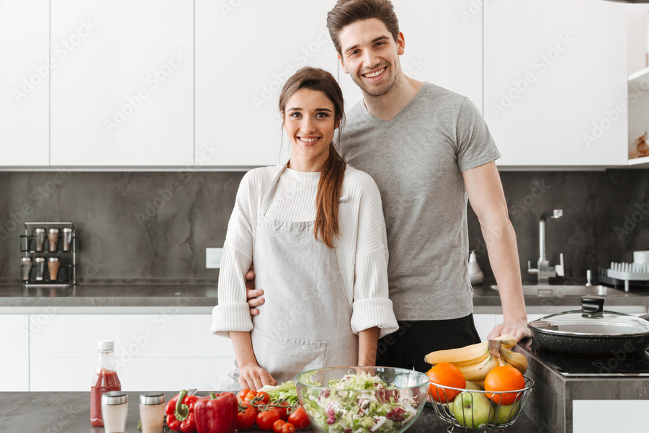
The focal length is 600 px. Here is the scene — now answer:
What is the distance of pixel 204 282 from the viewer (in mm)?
3009

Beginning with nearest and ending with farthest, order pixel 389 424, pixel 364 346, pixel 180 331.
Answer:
pixel 389 424, pixel 364 346, pixel 180 331

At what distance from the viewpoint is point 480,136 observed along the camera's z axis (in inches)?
62.2

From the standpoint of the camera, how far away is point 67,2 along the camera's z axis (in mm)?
2634

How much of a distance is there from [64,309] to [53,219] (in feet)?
2.39

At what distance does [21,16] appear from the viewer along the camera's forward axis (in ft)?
8.65

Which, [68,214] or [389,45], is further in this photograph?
[68,214]

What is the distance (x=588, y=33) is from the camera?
8.49ft

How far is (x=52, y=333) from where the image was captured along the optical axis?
2437 millimetres

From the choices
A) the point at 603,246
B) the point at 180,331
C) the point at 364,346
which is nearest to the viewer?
the point at 364,346

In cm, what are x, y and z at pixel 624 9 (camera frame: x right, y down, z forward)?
(129, -90, 256)

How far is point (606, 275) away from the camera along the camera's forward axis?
2.78 m

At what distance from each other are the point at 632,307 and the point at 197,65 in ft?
6.94

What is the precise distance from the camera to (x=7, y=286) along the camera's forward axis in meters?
2.91

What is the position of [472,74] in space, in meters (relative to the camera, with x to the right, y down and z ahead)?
(0.65, -0.62, 2.62)

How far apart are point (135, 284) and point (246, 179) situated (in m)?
1.64

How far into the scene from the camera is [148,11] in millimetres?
2632

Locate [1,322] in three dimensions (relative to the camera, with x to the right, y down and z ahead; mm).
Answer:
(-1301, 427, 2440)

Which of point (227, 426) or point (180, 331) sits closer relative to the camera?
point (227, 426)

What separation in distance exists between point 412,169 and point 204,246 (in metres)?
1.67

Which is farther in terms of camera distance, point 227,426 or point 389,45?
point 389,45

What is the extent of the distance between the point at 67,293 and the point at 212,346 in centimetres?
69

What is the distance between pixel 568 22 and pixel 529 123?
0.47m
